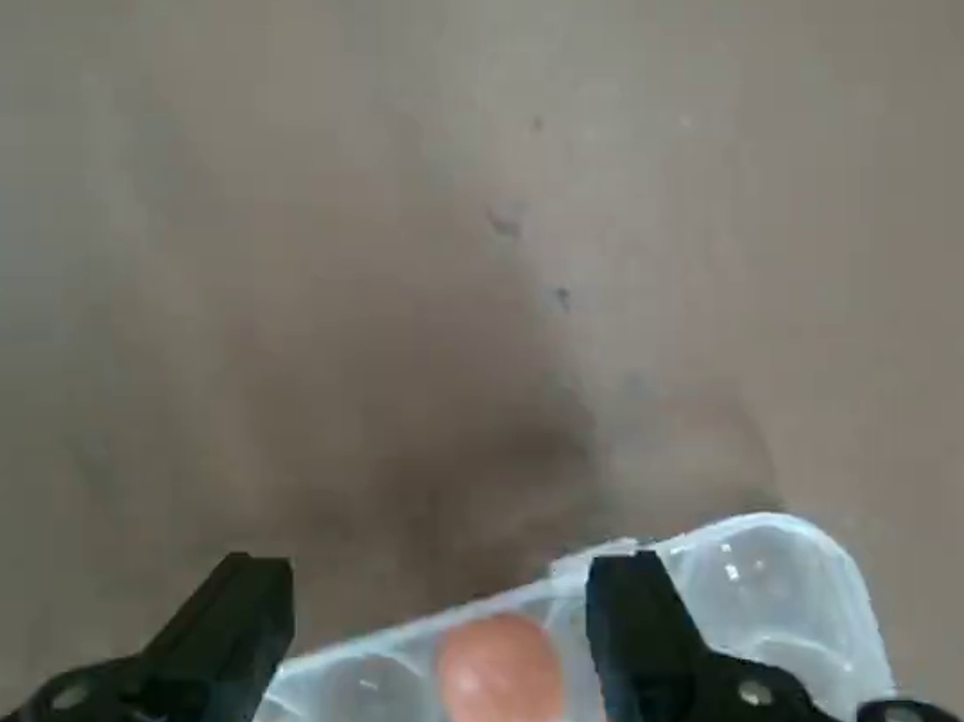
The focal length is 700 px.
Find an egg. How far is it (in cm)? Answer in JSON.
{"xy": [497, 663], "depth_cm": 22.5}
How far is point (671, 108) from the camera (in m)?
0.242
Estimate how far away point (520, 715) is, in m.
0.219
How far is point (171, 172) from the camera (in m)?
0.248
